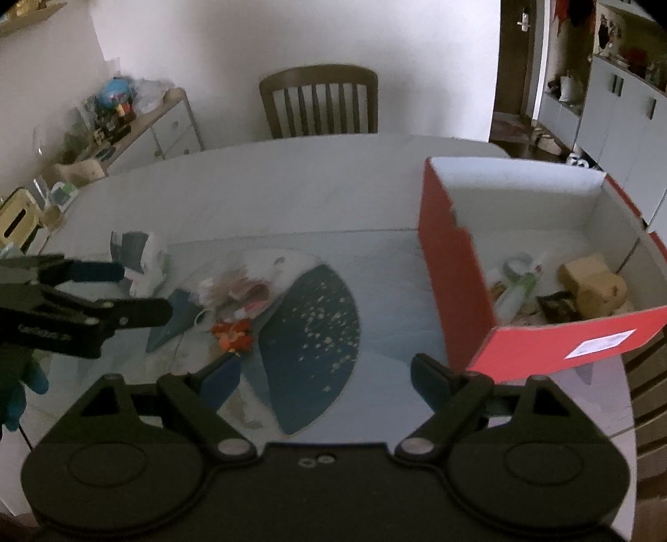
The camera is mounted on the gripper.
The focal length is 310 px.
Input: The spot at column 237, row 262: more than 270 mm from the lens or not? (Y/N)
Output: Y
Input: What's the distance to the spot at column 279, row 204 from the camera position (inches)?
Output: 17.1 in
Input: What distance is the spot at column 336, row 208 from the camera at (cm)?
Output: 41.1 cm
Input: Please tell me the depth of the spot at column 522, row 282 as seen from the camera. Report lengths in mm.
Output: 262 mm
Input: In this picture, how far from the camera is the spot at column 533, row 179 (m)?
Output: 0.288 m
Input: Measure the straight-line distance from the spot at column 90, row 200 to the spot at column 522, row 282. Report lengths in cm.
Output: 90.6 cm
